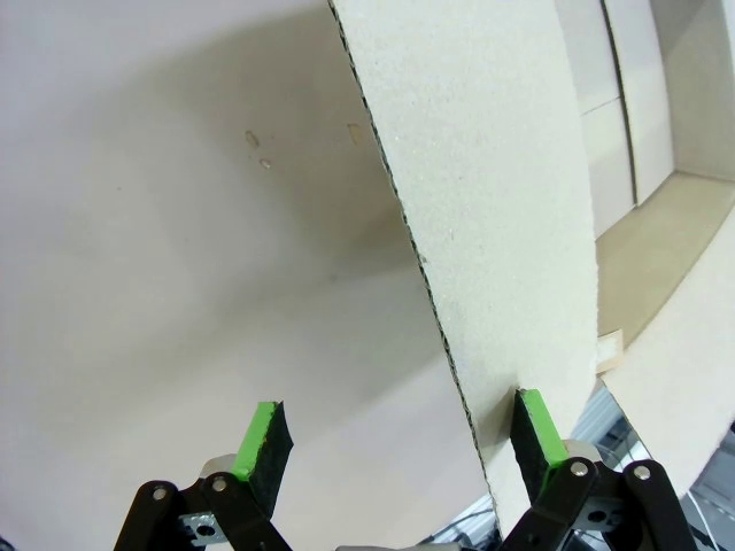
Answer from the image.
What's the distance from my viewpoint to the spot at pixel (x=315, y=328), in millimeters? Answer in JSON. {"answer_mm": 253}
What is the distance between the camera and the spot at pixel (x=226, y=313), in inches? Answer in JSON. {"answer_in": 8.8}
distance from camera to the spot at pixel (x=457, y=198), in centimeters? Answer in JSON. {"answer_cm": 10.3}
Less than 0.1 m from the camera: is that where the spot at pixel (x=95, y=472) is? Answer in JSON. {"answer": false}
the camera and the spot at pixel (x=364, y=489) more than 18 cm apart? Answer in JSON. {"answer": true}
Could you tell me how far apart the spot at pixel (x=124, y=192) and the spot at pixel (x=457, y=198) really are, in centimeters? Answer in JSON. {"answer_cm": 16.3}
